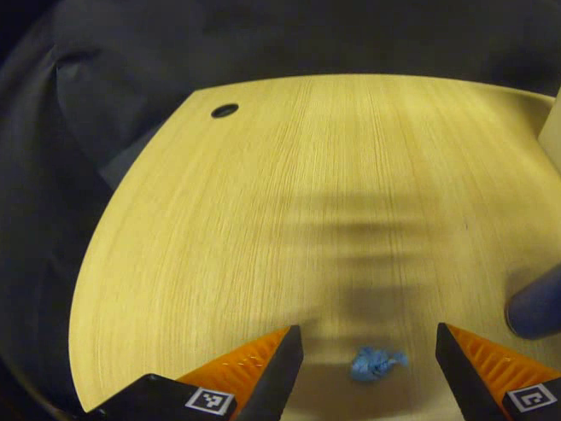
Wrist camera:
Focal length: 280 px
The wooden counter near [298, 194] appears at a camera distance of 10.4 inches.
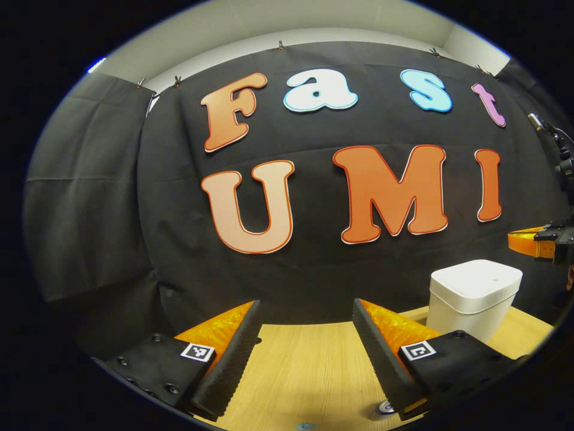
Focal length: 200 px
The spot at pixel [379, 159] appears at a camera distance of 17.1 inches.
